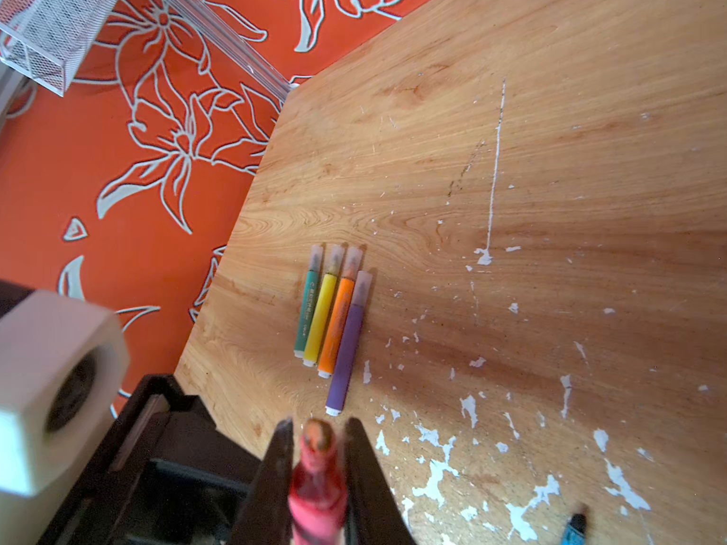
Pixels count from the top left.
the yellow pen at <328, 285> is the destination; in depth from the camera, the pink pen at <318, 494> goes farther
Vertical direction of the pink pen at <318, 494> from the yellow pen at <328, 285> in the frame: down
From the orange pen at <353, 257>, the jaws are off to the left as seen in the photo.
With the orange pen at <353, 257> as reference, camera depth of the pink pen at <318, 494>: closer.
